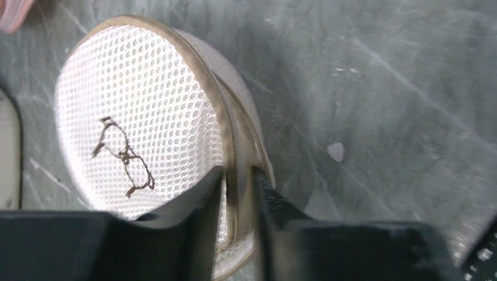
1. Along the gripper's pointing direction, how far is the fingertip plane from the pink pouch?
14.4cm
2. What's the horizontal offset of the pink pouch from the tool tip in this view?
20.3cm left
